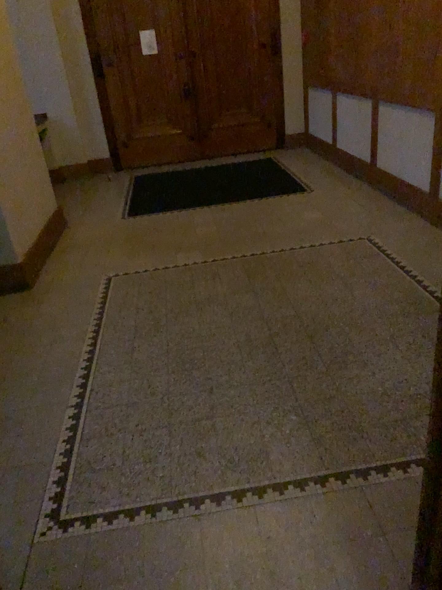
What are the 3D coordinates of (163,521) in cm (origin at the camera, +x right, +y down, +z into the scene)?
(-20, 83, 176)

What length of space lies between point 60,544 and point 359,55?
4988 mm

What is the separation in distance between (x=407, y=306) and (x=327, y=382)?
2.97 feet

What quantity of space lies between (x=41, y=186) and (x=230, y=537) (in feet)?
11.5

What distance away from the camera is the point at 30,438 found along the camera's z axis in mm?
2242

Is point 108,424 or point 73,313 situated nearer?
point 108,424

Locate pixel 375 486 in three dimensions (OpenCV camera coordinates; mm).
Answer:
(565, 718, 1790)

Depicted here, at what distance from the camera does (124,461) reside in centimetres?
205

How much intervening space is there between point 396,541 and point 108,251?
3.37 m

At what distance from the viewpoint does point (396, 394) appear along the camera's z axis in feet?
7.32

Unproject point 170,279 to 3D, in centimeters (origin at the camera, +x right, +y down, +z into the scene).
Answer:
(-37, -7, 367)

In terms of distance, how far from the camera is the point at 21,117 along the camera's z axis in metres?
4.05

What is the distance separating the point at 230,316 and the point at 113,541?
1597mm

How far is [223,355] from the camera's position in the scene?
269cm

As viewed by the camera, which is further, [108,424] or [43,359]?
[43,359]

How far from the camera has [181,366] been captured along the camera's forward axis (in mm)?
2637

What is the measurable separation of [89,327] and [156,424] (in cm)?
111

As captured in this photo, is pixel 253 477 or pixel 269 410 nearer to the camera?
pixel 253 477

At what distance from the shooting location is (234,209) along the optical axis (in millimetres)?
4988

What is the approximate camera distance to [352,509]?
1716 millimetres

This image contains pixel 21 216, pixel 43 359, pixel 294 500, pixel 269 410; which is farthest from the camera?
pixel 21 216

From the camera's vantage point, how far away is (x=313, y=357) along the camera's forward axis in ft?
8.43

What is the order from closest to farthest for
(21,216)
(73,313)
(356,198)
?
1. (73,313)
2. (21,216)
3. (356,198)
